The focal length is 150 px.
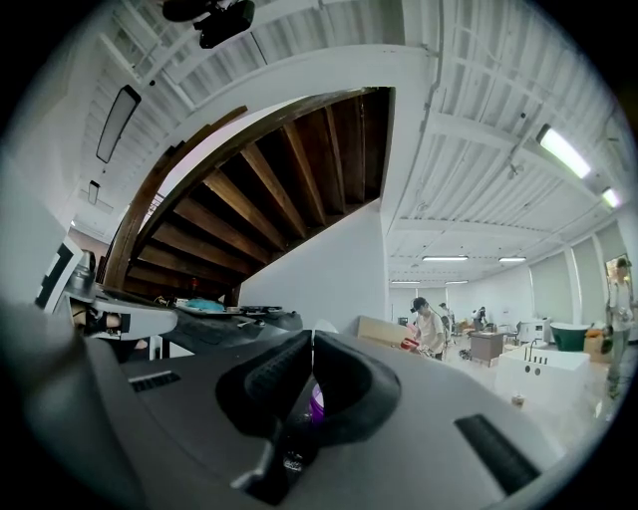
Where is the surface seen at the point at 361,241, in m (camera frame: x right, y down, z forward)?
(0.525, -0.193, 1.661)

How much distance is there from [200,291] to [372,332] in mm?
1884

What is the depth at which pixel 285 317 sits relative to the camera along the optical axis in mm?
1121

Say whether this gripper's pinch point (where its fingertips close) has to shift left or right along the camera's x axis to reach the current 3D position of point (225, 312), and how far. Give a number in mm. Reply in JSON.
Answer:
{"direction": "left", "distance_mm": 375}

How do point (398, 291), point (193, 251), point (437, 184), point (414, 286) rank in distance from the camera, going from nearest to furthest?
point (193, 251)
point (437, 184)
point (414, 286)
point (398, 291)

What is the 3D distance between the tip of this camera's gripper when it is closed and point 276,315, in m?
1.101

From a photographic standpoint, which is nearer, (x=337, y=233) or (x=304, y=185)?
(x=304, y=185)

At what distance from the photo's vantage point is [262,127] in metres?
0.604

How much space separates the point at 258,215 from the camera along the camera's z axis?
1198 millimetres

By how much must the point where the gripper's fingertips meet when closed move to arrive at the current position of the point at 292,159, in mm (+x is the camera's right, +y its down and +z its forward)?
(-143, -711, 783)

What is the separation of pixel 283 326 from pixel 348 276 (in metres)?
0.854

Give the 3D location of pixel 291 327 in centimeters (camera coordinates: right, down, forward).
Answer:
(-18.2, 53.0, 109.2)

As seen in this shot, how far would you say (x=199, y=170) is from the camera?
0.636 m

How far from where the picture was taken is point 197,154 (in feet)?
2.375

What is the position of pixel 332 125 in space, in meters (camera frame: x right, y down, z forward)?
(0.113, -0.873, 0.788)

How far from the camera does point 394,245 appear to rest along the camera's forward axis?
10.224 feet

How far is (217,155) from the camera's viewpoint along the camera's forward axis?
0.630 m

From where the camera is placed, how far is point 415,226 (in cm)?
211.8

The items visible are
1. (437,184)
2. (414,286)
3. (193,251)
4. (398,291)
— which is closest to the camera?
(193,251)

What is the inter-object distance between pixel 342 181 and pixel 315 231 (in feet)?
2.077

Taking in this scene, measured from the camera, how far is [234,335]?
1.464 ft

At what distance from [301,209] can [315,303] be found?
984 mm

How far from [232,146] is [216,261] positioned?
40.16 inches

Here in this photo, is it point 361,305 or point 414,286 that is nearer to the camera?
point 361,305

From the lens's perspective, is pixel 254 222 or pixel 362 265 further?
pixel 362 265

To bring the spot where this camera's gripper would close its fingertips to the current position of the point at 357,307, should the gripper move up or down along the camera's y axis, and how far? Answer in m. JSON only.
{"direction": "down", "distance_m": 0.452}

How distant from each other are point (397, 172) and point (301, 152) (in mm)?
876
